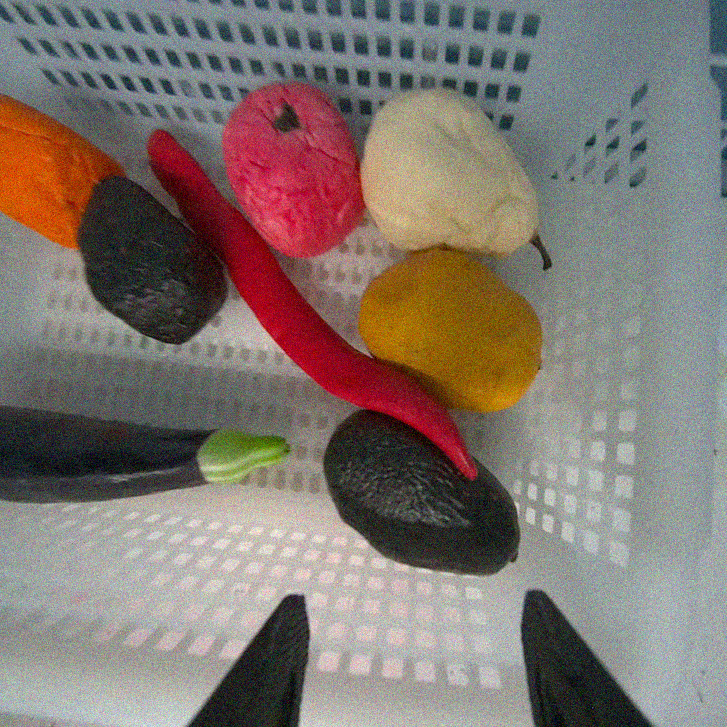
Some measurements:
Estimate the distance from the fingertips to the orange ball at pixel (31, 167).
243 millimetres
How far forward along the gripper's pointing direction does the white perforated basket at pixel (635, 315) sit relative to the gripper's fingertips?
83 millimetres
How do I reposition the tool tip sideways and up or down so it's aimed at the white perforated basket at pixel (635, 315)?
right: 86 millimetres, then up: 39 millimetres
